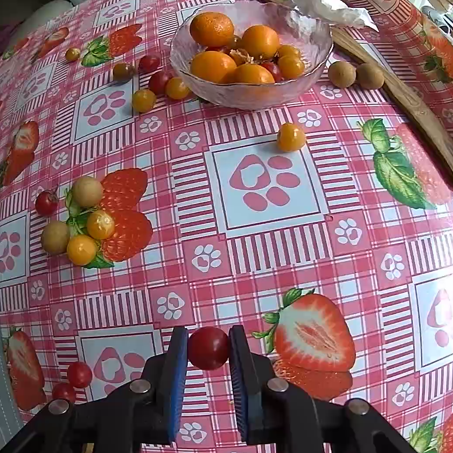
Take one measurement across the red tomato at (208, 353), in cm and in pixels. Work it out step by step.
True size: about 2.0 cm
Edges: (208, 326), (208, 370)
Size in the image = 370 - 326 = 44 px
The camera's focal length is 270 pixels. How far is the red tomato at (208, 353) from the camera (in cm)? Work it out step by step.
Depth = focal length * true size / size in the image = 270 * 2.0 / 44 = 12.3 cm
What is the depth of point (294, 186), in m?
0.173
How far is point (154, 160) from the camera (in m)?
0.197
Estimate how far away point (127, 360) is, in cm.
18.3
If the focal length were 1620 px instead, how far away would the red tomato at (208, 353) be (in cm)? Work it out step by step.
Depth = focal length * true size / size in the image = 1620 * 2.0 / 44 = 73.6 cm
